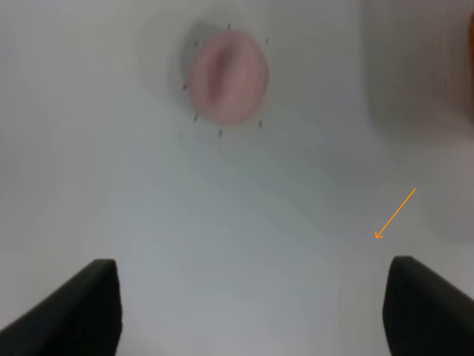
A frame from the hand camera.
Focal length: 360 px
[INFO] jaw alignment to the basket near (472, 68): 23.3 centimetres to the right, 3.5 centimetres up
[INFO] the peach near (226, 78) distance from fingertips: 23.1 centimetres
